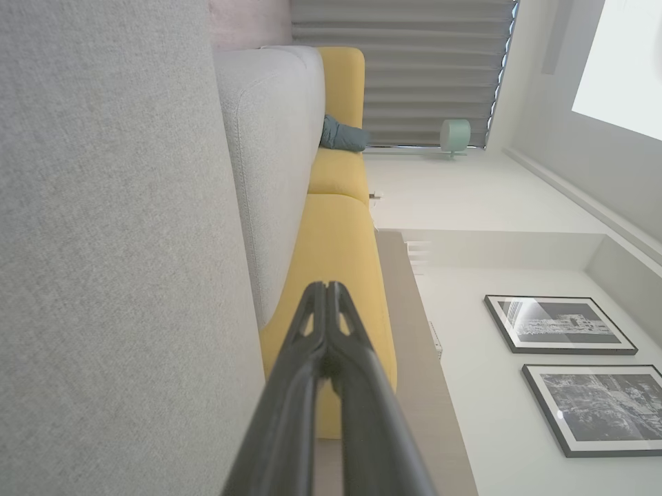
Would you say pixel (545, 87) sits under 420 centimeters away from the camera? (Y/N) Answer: Y.
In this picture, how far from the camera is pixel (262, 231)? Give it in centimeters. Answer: 69 centimeters.
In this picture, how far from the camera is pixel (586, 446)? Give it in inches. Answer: 46 inches.
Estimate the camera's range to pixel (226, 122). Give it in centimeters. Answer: 56 centimeters.
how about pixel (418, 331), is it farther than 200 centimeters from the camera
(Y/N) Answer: N.
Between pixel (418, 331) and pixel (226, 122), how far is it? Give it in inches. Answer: 43 inches.
